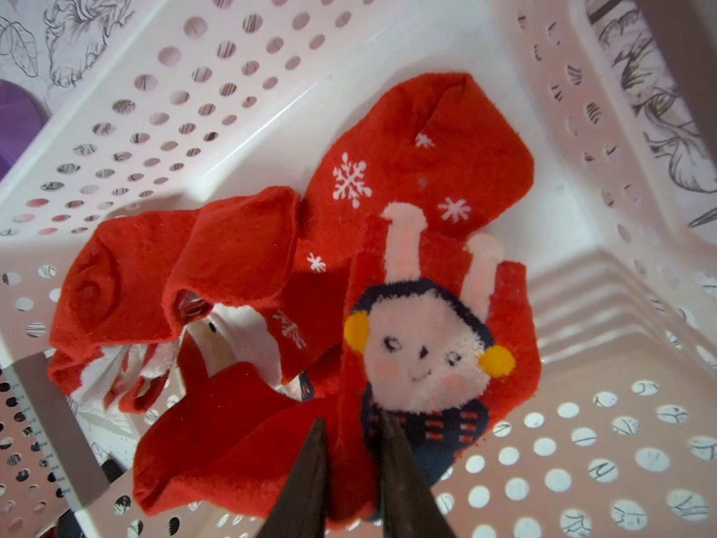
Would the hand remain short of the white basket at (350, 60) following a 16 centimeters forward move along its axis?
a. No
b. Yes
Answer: a. No
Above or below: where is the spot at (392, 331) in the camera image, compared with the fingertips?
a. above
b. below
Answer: a. above
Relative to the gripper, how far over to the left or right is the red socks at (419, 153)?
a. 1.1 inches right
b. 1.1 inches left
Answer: a. 1.1 inches right
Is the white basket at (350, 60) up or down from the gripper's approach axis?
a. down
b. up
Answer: b. up
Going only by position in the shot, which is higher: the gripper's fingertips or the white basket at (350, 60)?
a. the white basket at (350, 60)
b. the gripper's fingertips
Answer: a. the white basket at (350, 60)
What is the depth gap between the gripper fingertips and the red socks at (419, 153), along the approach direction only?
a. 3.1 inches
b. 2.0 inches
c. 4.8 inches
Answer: a. 3.1 inches
